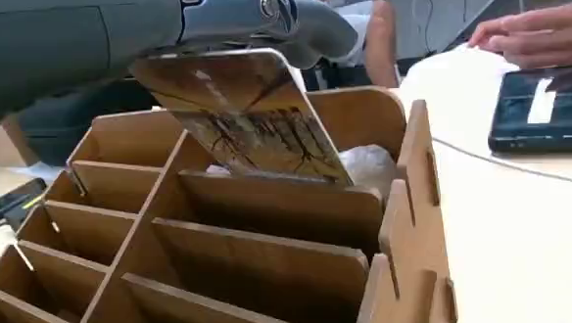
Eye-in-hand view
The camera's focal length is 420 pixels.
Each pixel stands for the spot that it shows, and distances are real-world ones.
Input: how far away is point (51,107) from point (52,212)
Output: My estimate is 422mm.
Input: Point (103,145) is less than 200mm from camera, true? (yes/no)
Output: No.
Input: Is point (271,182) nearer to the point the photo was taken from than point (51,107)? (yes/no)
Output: Yes.
